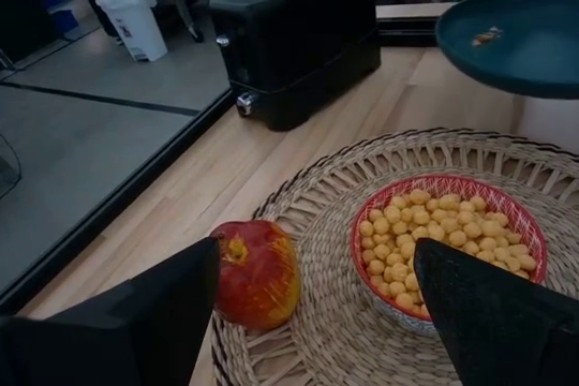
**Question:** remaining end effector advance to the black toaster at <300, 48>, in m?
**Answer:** 0.373 m

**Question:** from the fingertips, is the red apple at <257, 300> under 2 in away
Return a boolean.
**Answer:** false

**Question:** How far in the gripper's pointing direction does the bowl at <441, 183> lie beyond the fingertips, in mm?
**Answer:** 160 mm

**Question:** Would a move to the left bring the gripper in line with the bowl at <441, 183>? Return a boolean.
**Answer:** false

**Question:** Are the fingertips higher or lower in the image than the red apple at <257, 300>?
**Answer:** higher

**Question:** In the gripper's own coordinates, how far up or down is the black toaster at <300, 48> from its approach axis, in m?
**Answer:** up: 0.081 m

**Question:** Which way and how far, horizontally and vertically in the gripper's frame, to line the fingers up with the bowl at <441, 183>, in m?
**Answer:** right: 0.105 m / down: 0.028 m

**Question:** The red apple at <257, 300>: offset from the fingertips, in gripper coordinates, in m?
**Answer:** left: 0.032 m / down: 0.083 m / forward: 0.089 m

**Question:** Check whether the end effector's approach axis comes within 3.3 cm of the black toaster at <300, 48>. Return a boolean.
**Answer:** false

